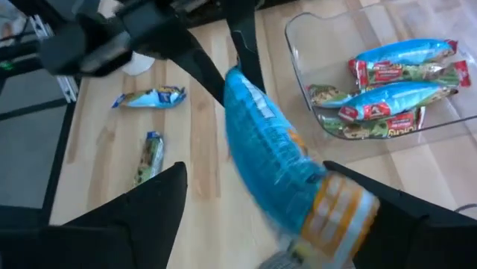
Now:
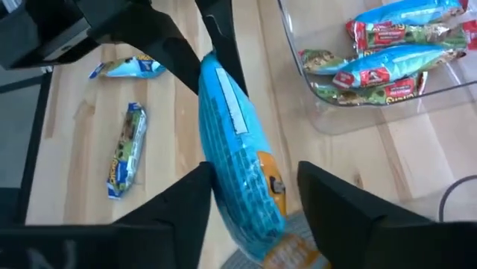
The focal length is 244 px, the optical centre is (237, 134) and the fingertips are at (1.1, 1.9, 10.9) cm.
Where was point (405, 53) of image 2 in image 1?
[403, 89]
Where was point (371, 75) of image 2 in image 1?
[373, 110]
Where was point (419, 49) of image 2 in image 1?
[417, 86]
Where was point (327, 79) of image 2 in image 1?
[333, 112]
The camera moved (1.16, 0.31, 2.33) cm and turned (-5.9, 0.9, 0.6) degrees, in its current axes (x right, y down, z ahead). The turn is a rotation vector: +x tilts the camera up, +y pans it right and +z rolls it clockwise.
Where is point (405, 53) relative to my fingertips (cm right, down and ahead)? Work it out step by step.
In image 1: (403, 89)
Lens distortion: small
Corrected for the turn = (403, 89) rotated by (5.9, -0.9, -0.6) degrees = (401, 61)
Disparity in y = 61 - 53 = 8 px, too small to triangulate
Depth by eye: about 25.7 cm
Right of the camera: about 17.9 cm
Down from the camera: about -8.6 cm
Offset = (right, down, depth) - fingertips = (17.9, -8.6, 25.7) - (1.1, 1.9, 10.9) = (16.8, -10.5, 14.8) cm
Between the fingers? no
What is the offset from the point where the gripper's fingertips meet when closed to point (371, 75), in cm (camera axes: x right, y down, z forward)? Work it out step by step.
In image 1: (373, 110)
Lens distortion: small
Corrected for the turn = (373, 110) rotated by (5.9, -0.9, -0.6) degrees = (370, 83)
Disparity in y = 83 - 75 = 8 px, too small to triangulate
Depth by eye: about 25.3 cm
Right of the camera = (x - centre x) * depth / focal length = (371 - 237) * 25.3 / 244 = 13.9 cm
Down from the camera = (y - centre y) * depth / focal length = (75 - 134) * 25.3 / 244 = -6.1 cm
Offset = (right, down, depth) - fingertips = (13.9, -6.1, 25.3) - (1.1, 1.9, 10.9) = (12.8, -8.0, 14.4) cm
Between the fingers? no
